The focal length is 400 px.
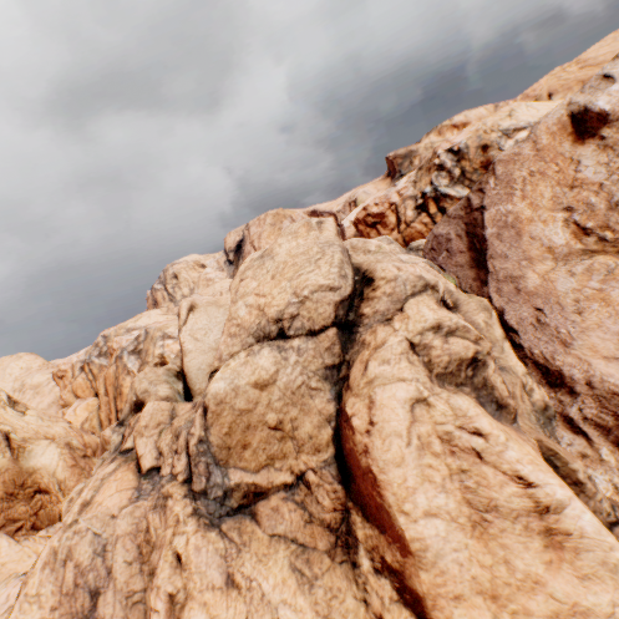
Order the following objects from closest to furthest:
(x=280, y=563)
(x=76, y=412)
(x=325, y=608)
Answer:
(x=325, y=608), (x=280, y=563), (x=76, y=412)

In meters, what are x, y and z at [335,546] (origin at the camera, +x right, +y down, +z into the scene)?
(0.32, 3.17, 5.53)

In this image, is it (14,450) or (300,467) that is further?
(14,450)

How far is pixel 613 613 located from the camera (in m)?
3.55

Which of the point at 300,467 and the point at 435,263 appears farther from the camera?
the point at 435,263

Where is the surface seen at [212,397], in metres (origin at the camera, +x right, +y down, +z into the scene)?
(-1.55, 1.39, 6.24)

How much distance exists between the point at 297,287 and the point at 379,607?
407 cm

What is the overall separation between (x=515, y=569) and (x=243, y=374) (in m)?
3.91

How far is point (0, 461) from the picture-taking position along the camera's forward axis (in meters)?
28.0

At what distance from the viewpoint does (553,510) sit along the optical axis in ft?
12.7

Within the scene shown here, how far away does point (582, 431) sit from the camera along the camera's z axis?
5.99m

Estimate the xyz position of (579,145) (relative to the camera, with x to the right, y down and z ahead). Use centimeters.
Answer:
(439, -271, 680)

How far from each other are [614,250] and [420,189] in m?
58.5

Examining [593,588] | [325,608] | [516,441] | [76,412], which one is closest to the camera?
[593,588]

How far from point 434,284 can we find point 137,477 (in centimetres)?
622

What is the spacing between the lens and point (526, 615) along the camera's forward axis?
385 centimetres

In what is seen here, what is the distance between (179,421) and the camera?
24.3ft

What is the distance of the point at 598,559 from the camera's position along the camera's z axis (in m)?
3.67

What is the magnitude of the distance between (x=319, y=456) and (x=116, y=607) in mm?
3872

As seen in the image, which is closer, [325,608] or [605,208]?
[325,608]

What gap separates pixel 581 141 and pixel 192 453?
8.16 meters

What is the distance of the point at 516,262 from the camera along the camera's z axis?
23.0ft

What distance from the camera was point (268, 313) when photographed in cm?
627
